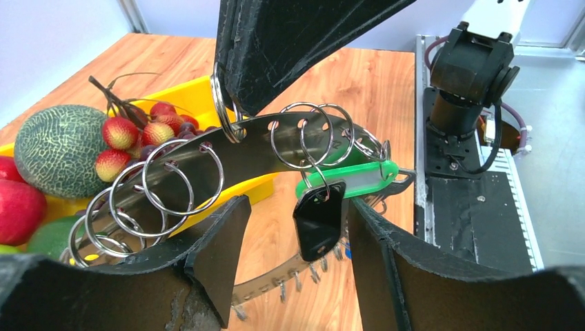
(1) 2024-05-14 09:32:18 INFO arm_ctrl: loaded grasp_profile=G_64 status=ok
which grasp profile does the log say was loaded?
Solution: The log says grasp profile G_64 was loaded.
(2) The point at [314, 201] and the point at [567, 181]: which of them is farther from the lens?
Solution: the point at [567, 181]
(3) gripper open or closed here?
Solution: Open, at least partly.
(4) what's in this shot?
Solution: A close-up from a gripper of a curved strip with metal rings and a dark tag hanging from it, with fruit in a yellow container on a wood-look table and a black robot arm behind.
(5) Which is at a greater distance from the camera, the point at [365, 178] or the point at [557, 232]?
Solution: the point at [557, 232]
